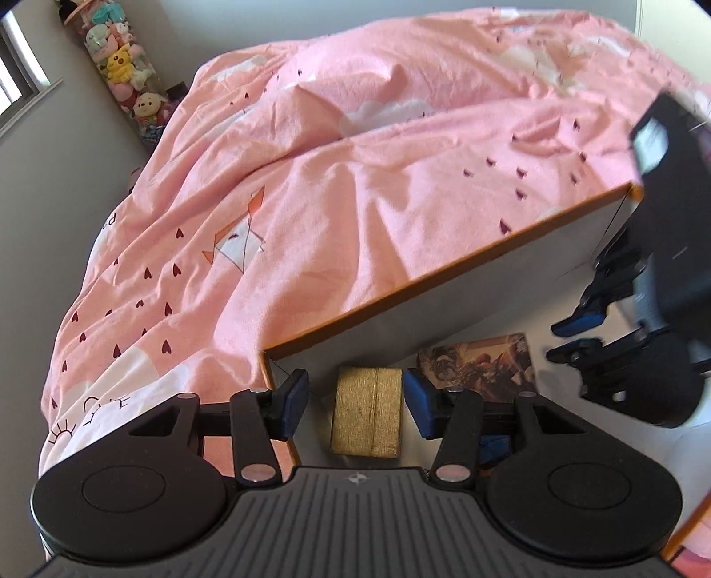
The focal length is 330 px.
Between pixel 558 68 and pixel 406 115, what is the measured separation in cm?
38.3

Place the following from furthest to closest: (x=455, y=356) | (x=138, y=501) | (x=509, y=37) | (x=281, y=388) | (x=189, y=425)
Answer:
(x=509, y=37) → (x=455, y=356) → (x=281, y=388) → (x=189, y=425) → (x=138, y=501)

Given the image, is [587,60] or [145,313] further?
[587,60]

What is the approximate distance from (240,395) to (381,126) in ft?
1.441

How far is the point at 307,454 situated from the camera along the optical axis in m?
0.152

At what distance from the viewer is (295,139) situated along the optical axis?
41.9cm

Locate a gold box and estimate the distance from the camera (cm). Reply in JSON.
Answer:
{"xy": [367, 411], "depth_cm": 19.6}

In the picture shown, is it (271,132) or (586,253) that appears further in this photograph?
(271,132)

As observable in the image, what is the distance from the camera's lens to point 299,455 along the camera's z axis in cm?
14.0

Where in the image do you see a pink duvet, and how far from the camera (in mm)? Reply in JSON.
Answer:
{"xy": [333, 178], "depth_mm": 355}

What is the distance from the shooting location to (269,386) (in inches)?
6.26

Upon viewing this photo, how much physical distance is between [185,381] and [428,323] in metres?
0.191

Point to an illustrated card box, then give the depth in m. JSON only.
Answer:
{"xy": [480, 369], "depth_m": 0.230}

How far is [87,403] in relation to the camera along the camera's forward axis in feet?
0.760

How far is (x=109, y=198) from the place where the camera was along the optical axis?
1.205 metres

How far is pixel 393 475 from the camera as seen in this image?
61 mm

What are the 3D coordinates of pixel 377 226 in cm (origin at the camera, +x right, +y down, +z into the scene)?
(1.9, -6.5, 30.1)

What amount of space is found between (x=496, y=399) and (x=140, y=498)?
0.224 meters

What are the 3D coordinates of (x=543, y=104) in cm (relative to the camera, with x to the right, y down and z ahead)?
(24.8, -25.7, 33.5)

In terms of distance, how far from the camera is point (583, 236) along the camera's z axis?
21.8 centimetres
